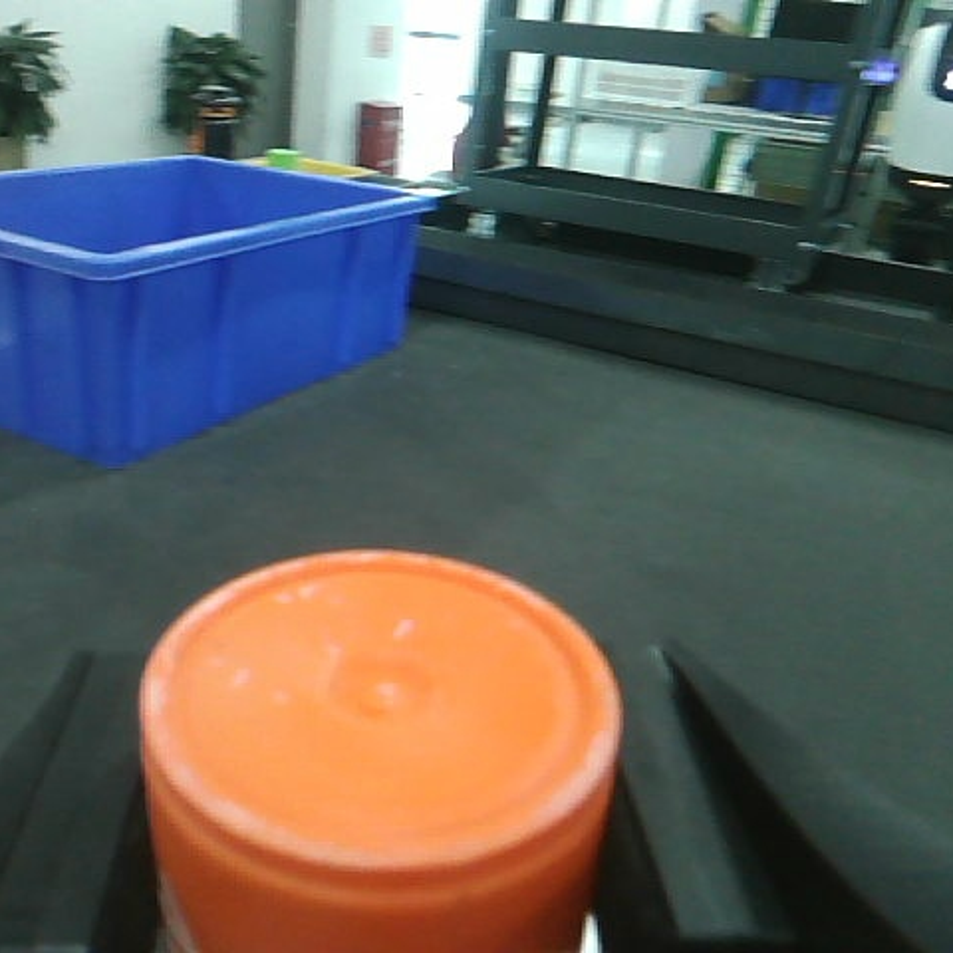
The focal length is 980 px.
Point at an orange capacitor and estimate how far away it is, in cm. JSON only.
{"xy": [382, 717], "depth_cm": 8.8}
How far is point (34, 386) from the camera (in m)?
0.784
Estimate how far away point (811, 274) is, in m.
1.741
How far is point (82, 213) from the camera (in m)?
1.065
